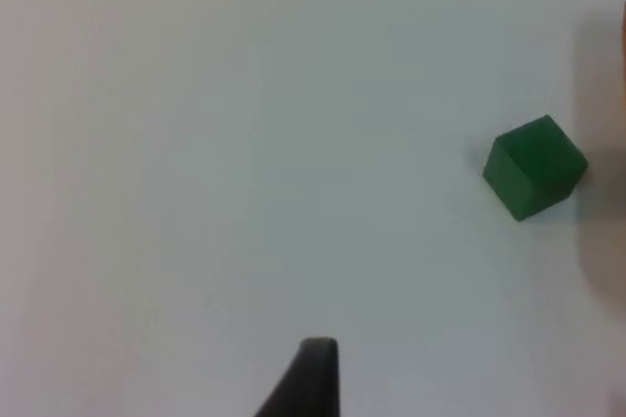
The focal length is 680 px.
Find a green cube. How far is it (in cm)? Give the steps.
Pixel: (534, 168)
Edge pixels: (497, 193), (569, 139)
Size in pixels = √((569 - 497)² + (193 - 139)²) = 90 px
Physical size ≈ 6.5 cm
Depth = focal length · physical size / size in pixels = 680 · 6.5 / 90 = 49.1 cm
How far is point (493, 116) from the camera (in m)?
0.566
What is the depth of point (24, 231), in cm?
48.8
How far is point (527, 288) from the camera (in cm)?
48.5
